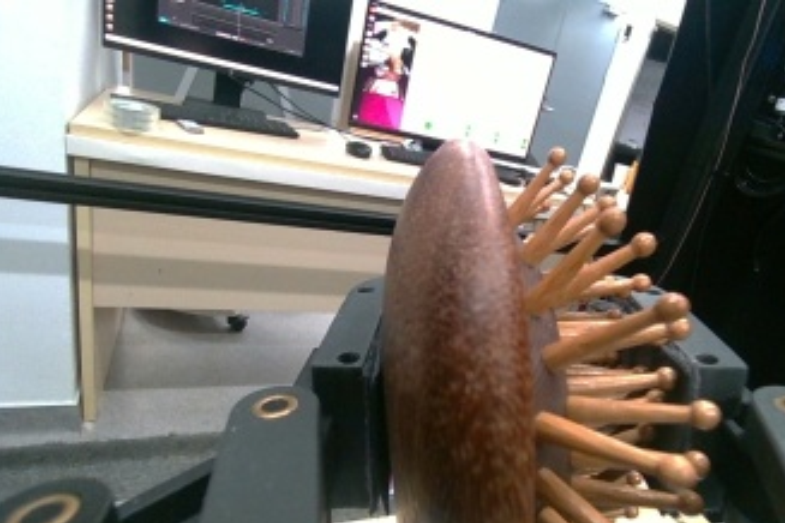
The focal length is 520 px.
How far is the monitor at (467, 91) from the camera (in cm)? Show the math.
Real size ≈ 59.9 cm
Endpoints: (359, 62), (538, 111)
Size in the image = √((538 − 359)² + (111 − 62)²) = 186 px
Depth = focal length × real size / size in the image = 520 × 59.9 / 186 = 167.5 cm
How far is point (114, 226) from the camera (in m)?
1.162
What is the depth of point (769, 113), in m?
1.242
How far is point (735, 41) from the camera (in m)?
1.172
